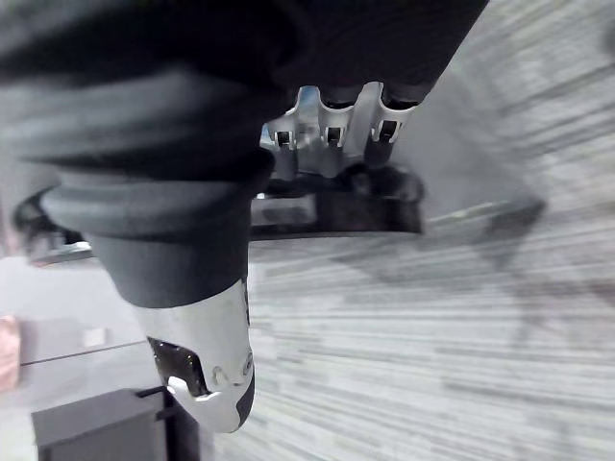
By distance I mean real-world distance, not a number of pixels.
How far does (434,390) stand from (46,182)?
28.60 inches

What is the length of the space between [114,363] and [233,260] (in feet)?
5.978

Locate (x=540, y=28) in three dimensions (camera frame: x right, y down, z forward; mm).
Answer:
(410, -363, 484)

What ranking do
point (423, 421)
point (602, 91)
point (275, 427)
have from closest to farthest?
point (602, 91), point (423, 421), point (275, 427)

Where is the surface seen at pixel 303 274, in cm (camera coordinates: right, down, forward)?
(1.1, 10.2, 89.6)

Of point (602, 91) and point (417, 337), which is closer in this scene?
point (602, 91)

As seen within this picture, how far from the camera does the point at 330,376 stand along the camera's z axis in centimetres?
82.5

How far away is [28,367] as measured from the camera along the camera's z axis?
1.273 meters

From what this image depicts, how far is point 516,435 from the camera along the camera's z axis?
52.4 centimetres

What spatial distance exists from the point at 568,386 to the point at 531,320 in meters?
0.115

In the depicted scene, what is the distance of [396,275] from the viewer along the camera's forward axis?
2.229 feet

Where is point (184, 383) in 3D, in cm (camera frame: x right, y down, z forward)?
(-3.2, 3.9, 8.0)

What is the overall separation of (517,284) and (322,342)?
0.507m

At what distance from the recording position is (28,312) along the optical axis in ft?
4.296

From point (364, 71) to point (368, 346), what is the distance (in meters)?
0.753

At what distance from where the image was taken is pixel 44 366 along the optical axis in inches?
51.74

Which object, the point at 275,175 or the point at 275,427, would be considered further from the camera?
the point at 275,427

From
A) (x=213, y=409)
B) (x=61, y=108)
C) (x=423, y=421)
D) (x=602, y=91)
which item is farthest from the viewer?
(x=423, y=421)

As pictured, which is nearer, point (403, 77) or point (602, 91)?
point (403, 77)

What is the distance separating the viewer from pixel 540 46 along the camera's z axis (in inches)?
19.10

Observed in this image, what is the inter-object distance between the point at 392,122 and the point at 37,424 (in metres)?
1.656

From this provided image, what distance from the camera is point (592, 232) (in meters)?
0.452

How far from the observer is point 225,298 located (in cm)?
7.4
